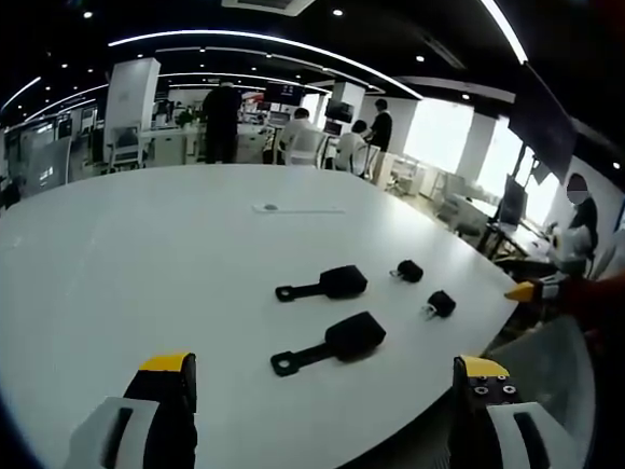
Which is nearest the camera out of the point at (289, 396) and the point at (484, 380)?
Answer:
Checking the point at (289, 396) against the point at (484, 380), the one with less depth is the point at (484, 380).
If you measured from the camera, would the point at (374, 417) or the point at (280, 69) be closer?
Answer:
In the depth comparison of the point at (374, 417) and the point at (280, 69), the closer one is the point at (374, 417).
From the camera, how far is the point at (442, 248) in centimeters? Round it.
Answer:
From where the picture was taken, the point at (442, 248) is about 65 cm away.
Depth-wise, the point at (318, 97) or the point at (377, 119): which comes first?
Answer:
For the point at (318, 97) versus the point at (377, 119), closer to the camera is the point at (377, 119).
